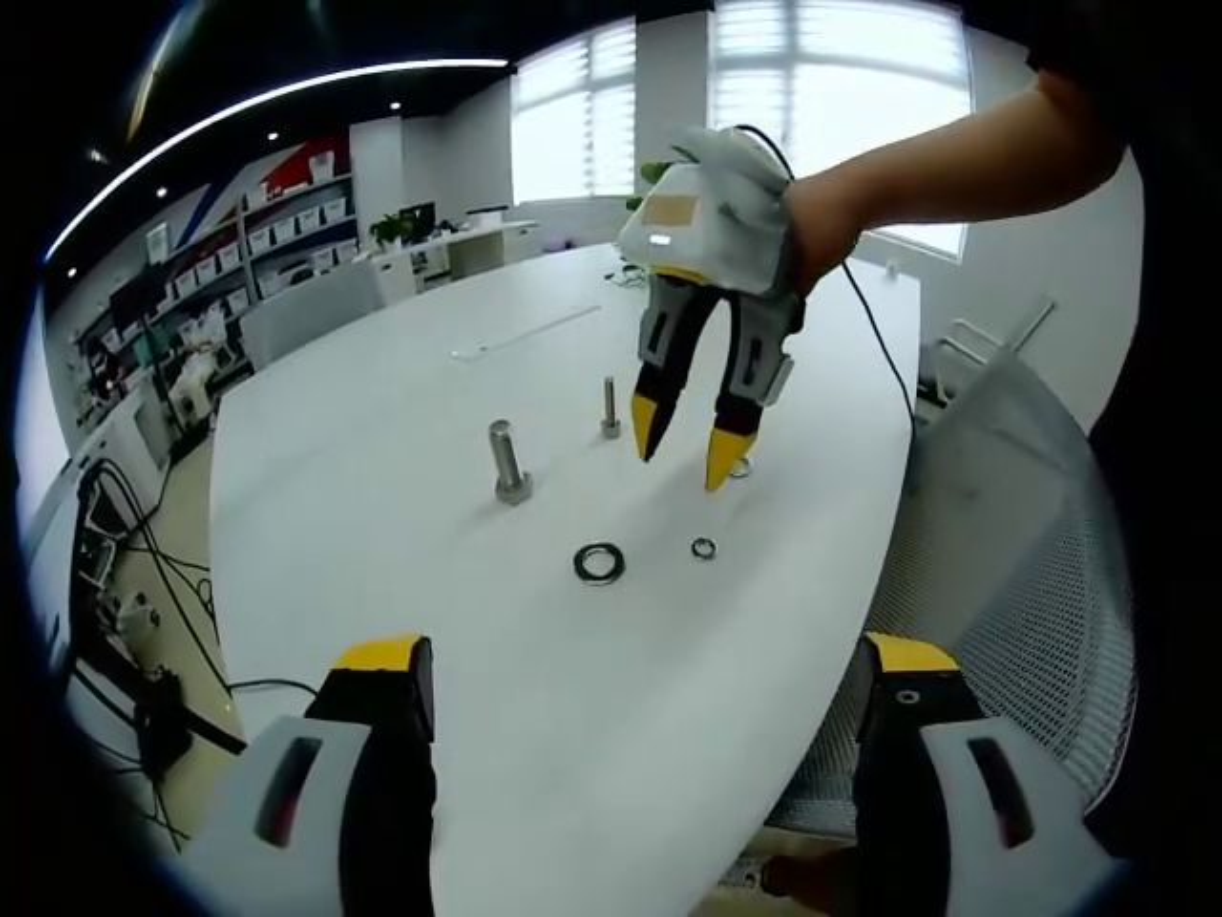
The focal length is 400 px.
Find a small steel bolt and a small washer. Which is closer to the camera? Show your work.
Small steel bolt: at (608, 383), depth ~ 35.4 cm
Small washer: at (596, 549), depth ~ 27.9 cm
Depths: 27.9 < 35.4
Answer: small washer
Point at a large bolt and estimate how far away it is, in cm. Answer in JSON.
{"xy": [516, 486], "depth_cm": 31.1}
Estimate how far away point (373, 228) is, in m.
2.217
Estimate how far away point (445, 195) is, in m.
3.598
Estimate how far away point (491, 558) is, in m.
0.271
